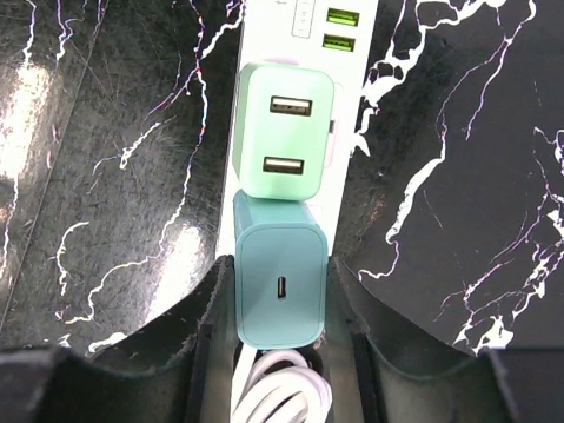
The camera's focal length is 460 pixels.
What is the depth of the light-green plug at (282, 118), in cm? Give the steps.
True span ≈ 4.0 cm
Endpoints: (273, 199), (289, 65)
Apparent span = √((289 - 273)² + (199 - 65)²) = 135 px
Depth = focal length × true span / apparent span = 460 × 4.0 / 135 = 13.6 cm
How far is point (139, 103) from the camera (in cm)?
20.1
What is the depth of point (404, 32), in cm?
20.7
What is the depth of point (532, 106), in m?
0.225
